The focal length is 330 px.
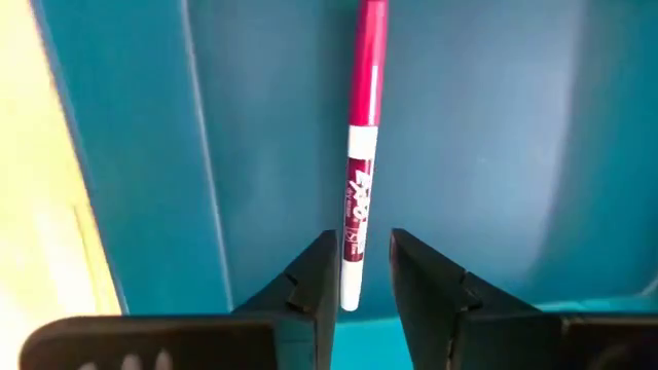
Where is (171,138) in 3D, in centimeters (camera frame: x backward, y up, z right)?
(-11.5, 1.6, -5.7)

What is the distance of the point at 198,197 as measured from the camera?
13.4cm

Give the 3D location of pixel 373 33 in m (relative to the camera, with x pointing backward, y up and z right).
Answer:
(-0.108, 0.049, 0.012)

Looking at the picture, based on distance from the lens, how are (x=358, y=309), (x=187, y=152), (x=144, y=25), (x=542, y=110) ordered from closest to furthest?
(x=144, y=25) < (x=187, y=152) < (x=542, y=110) < (x=358, y=309)

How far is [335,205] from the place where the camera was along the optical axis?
152 mm

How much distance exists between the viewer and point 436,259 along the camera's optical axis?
8.2cm

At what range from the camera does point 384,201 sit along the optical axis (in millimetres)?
154

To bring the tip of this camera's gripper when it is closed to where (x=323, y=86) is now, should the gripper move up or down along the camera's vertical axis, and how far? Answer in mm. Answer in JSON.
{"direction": "up", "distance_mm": 58}

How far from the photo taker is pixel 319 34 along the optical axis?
0.129 metres

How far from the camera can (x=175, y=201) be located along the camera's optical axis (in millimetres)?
118

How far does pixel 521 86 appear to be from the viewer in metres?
0.144

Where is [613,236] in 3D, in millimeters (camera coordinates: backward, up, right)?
(-173, -28, 145)

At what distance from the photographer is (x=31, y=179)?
0.136 m

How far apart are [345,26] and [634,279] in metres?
0.204

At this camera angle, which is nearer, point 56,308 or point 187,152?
point 187,152

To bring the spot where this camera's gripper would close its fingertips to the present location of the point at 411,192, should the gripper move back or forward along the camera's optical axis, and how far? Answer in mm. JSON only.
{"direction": "forward", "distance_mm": 45}

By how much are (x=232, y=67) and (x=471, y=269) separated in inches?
5.79

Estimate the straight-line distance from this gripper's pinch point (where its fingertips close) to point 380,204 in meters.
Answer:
0.047

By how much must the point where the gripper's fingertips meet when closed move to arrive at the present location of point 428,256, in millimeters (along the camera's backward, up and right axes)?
(26, 0, 13)

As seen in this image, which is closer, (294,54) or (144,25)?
(144,25)

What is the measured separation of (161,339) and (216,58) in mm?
116

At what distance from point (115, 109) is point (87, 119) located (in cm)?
1.1

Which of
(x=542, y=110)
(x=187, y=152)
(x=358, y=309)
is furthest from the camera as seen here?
(x=358, y=309)

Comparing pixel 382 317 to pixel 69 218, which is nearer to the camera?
pixel 69 218

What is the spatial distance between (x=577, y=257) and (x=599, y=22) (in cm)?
11.4

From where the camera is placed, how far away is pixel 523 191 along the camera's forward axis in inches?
6.28

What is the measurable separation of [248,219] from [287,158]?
3.3 centimetres
